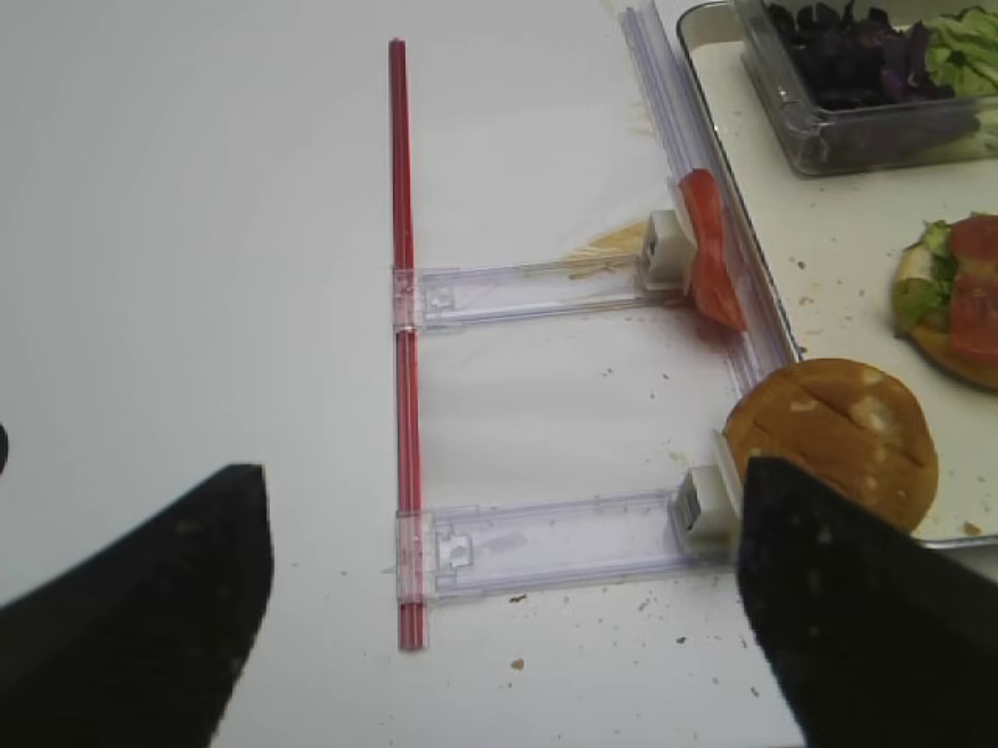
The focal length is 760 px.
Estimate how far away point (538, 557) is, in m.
0.329
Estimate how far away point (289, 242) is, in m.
0.434
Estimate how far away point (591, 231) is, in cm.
43.0
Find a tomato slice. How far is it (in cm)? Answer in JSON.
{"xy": [714, 296], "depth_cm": 36.2}
